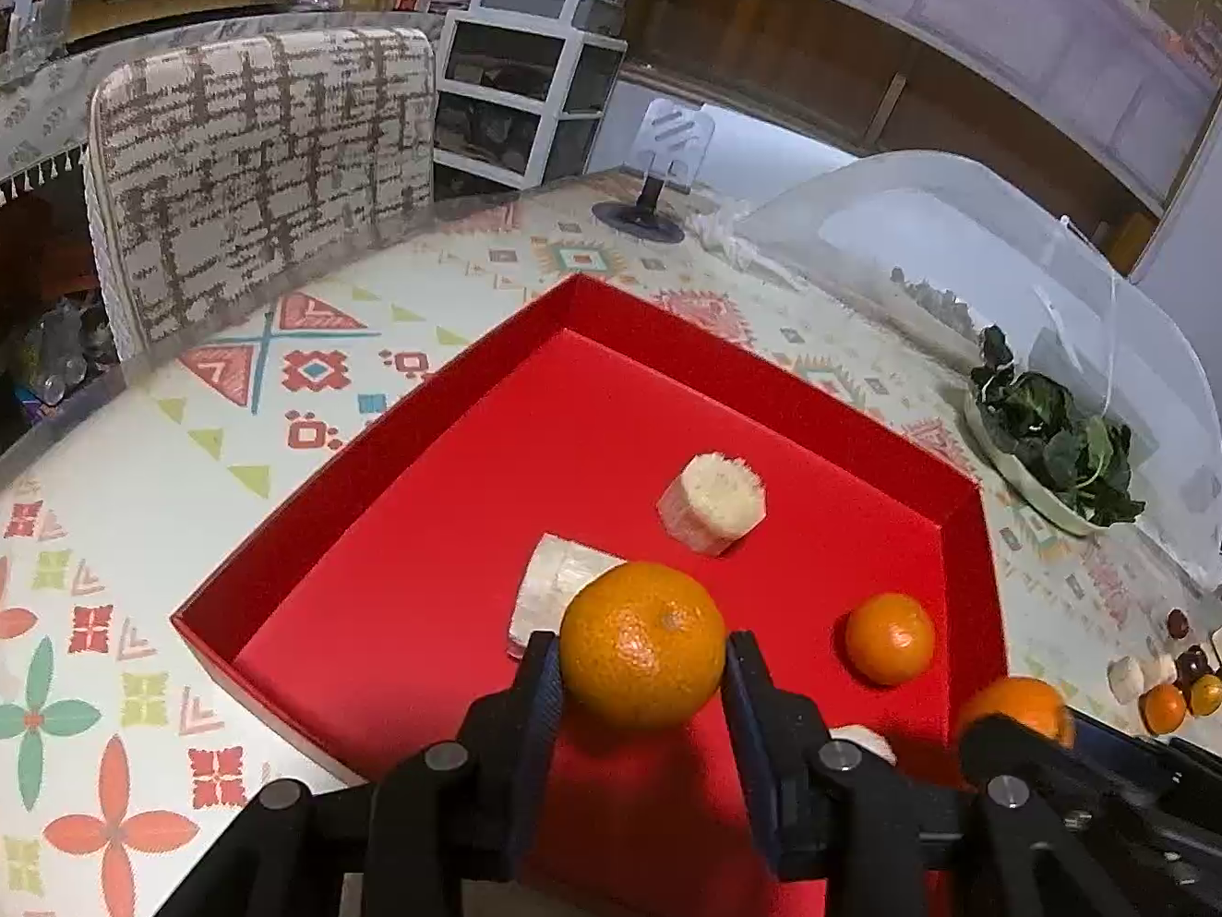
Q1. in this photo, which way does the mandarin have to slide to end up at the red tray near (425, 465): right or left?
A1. Left.

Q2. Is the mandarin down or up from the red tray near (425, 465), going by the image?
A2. Down.

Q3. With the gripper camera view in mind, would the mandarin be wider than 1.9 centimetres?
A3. Yes.

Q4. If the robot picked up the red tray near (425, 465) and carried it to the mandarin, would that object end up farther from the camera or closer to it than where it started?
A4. Closer.

